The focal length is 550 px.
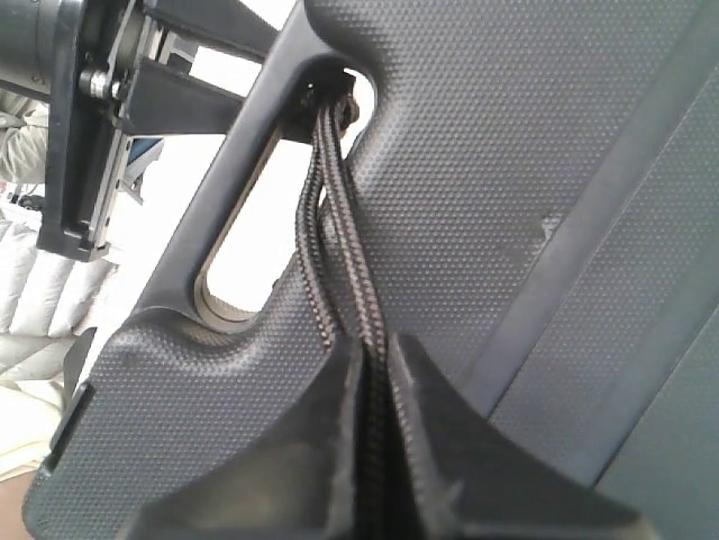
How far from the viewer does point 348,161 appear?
136 mm

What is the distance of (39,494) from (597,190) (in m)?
0.169

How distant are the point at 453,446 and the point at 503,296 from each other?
63mm

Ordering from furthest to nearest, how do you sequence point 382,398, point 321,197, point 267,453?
point 321,197
point 382,398
point 267,453

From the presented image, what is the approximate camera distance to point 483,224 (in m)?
0.129

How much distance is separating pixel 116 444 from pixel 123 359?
0.079 ft

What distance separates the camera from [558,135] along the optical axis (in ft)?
0.419

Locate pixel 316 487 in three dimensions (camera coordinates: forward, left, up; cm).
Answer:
(6.1, 0.5, -2.7)

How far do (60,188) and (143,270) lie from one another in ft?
1.509

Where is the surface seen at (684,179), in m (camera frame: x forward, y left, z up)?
(0.130, -0.076, 0.016)

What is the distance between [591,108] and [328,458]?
10.3cm

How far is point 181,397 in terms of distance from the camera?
15.0cm

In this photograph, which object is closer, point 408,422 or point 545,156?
point 408,422

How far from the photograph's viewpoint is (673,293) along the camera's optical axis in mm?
134

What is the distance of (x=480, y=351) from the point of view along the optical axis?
0.135 m

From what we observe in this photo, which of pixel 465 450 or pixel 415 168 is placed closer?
pixel 465 450

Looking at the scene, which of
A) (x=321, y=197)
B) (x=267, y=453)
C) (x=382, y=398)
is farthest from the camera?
(x=321, y=197)

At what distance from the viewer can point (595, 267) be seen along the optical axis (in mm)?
130

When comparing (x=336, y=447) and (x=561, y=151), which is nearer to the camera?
(x=336, y=447)

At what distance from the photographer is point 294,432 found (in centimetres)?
7.8

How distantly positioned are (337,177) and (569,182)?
5.4 centimetres

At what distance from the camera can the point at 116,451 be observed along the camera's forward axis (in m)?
0.154

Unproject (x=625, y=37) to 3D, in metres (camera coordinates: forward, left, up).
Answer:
(0.130, -0.062, 0.049)
